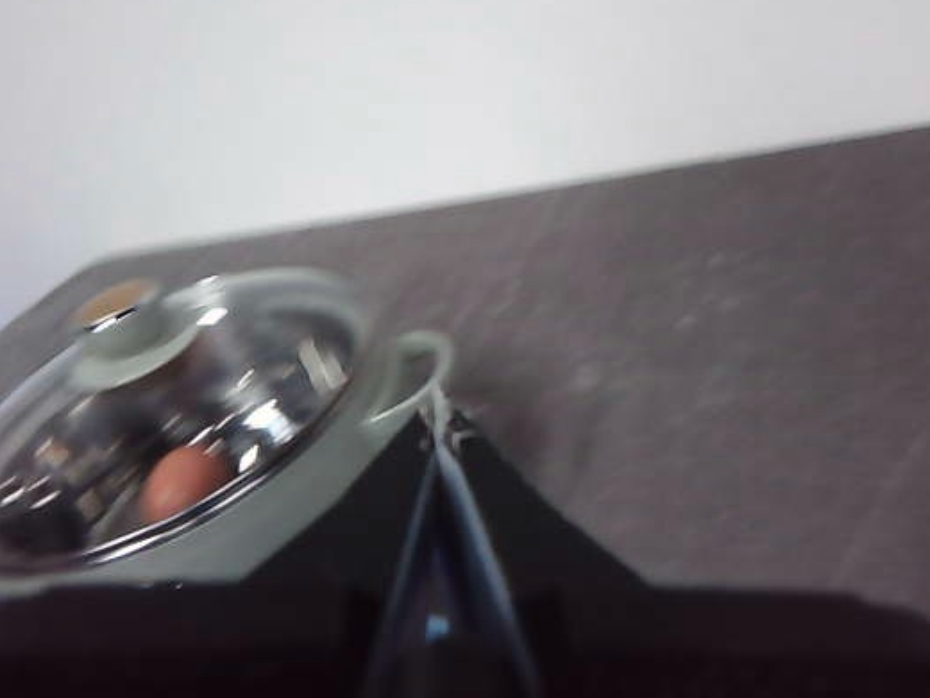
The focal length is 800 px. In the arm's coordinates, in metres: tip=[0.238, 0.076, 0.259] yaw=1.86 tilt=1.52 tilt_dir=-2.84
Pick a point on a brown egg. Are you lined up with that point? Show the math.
Brown egg: at (179, 480)
Where the gripper would land if it went straight down: below the image
Offset right in the image ≈ -0.189 m
Offset up in the image ≈ 0.247 m
Image right, in the arm's axes = (cos(yaw), sin(yaw)) = (cos(1.86), sin(1.86)) = (-0.285, 0.958)
Image up, in the arm's axes = (-sin(yaw), cos(yaw)) = (-0.958, -0.285)
Move = offset right × image right + offset up × image up = -0.189 × (-0.285, 0.958) + 0.247 × (-0.958, -0.285) = (-0.183, -0.251) m
New position = tip + move = (0.238, 0.076) + (-0.183, -0.251) = (0.055, -0.175) m
Distance to move = √((-0.183)² + (-0.251)²) = 0.311 m
Lined up (within 0.02 m)? 0.311 ≥ 0.02, so no
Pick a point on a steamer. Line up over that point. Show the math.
Steamer: at (321, 473)
Where the gripper would land if it went straight down: below the image
Offset right in the image ≈ -0.088 m
Offset up in the image ≈ 0.177 m
Image right, in the arm's axes = (cos(yaw), sin(yaw)) = (cos(1.86), sin(1.86)) = (-0.285, 0.958)
Image up, in the arm's axes = (-sin(yaw), cos(yaw)) = (-0.958, -0.285)
Move = offset right × image right + offset up × image up = -0.088 × (-0.285, 0.958) + 0.177 × (-0.958, -0.285) = (-0.144, -0.135) m
New position = tip + move = (0.238, 0.076) + (-0.144, -0.135) = (0.094, -0.059) m
Distance to move = √((-0.144)² + (-0.135)²) = 0.197 m
Lined up already (within 0.02 m)? 0.197 ≥ 0.02, so no
